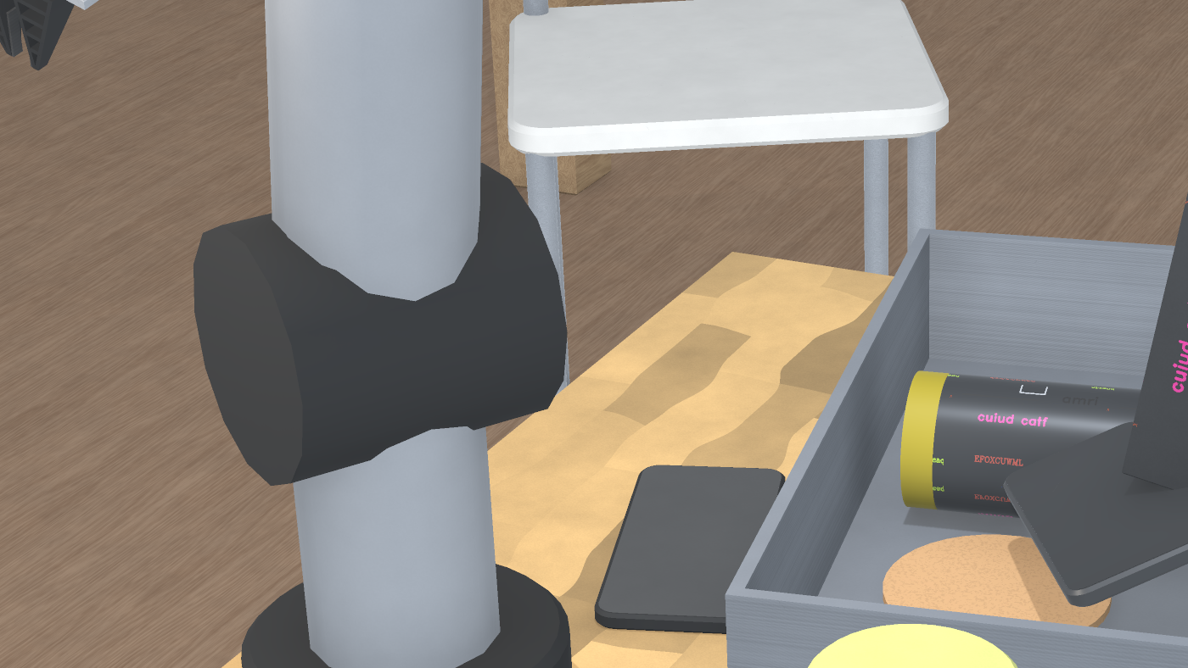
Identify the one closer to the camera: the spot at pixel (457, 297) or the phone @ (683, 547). spot at pixel (457, 297)
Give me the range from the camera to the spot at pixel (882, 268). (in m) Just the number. 3.1
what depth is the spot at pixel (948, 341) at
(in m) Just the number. 1.4
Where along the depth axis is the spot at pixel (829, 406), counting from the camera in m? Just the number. 1.2
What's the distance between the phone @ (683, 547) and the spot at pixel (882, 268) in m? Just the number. 1.9
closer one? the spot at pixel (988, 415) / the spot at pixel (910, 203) spot at pixel (988, 415)
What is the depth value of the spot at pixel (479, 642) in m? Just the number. 1.1
